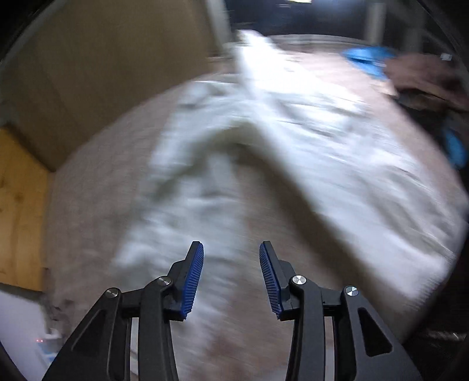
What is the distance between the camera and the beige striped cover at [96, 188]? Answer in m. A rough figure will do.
0.29 m
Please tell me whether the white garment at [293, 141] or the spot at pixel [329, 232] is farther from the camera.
the white garment at [293, 141]
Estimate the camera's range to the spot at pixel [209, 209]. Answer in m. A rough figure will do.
0.22 m
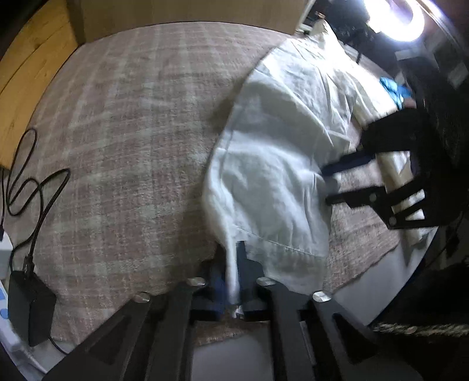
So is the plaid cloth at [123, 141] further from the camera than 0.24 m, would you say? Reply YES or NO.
NO
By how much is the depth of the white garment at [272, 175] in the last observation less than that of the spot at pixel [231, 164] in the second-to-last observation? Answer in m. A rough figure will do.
0.10 m
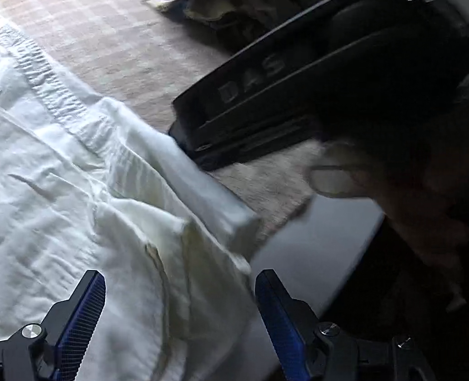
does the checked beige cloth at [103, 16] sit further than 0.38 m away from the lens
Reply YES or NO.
NO
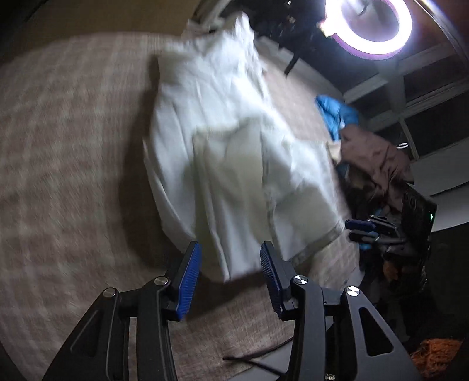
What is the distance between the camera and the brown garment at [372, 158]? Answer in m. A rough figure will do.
0.35 m
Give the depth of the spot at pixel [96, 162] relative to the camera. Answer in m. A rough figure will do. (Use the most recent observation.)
0.14 m
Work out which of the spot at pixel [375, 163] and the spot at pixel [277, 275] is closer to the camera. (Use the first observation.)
the spot at pixel [277, 275]
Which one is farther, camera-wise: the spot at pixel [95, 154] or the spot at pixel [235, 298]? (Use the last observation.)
the spot at pixel [235, 298]
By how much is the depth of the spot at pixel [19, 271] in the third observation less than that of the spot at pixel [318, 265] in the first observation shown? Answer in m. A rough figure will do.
0.07 m
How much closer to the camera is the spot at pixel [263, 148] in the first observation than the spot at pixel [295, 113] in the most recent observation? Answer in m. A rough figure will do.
0.10 m
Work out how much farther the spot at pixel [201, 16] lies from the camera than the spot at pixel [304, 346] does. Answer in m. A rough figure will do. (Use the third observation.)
0.20 m
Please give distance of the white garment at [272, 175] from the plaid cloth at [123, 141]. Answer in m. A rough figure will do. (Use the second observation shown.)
0.13 m
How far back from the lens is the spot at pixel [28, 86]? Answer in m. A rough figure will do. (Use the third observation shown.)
0.16 m
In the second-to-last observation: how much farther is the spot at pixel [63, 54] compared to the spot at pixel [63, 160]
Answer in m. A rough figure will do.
0.06 m
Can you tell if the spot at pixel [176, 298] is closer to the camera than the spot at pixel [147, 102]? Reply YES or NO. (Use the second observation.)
YES
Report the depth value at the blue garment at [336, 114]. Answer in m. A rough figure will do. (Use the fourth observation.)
0.46 m
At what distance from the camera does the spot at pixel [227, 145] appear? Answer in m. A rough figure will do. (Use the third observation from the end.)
0.15 m
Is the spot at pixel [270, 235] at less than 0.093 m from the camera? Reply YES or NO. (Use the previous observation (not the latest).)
NO
